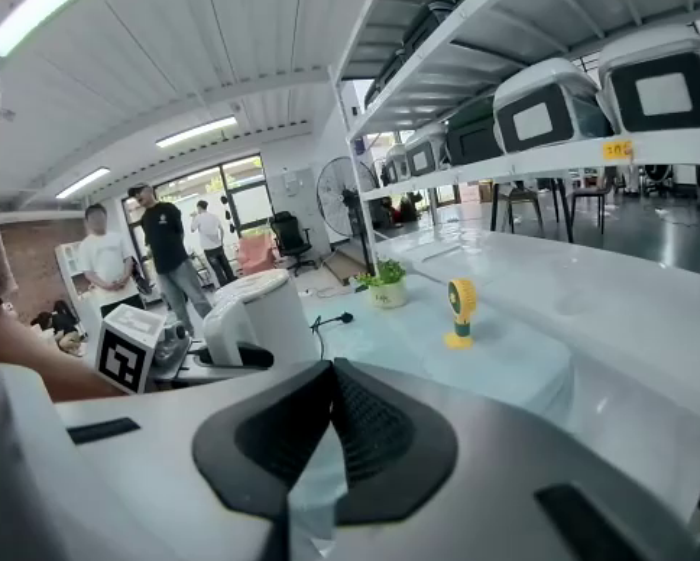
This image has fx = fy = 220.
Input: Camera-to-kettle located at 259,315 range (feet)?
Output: 1.0 feet
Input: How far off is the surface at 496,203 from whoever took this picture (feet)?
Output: 5.4 feet
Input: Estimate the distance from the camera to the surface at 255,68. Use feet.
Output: 5.7 feet
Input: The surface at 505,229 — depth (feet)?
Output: 7.1 feet
